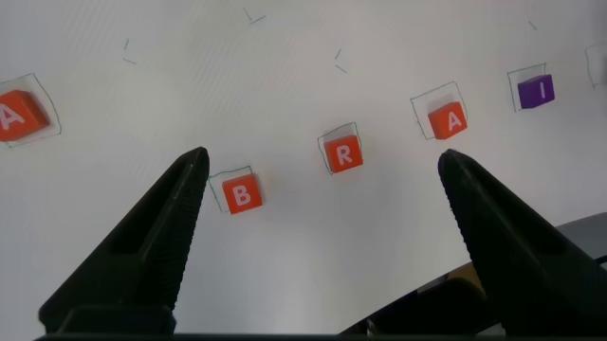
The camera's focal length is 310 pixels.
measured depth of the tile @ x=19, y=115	23 cm.
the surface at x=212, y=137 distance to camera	28 cm.
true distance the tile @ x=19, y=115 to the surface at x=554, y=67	52 cm.
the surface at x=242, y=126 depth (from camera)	28 cm.
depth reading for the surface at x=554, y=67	35 cm.
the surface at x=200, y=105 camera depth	27 cm.
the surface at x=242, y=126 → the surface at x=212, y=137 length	3 cm.
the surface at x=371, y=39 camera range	30 cm.
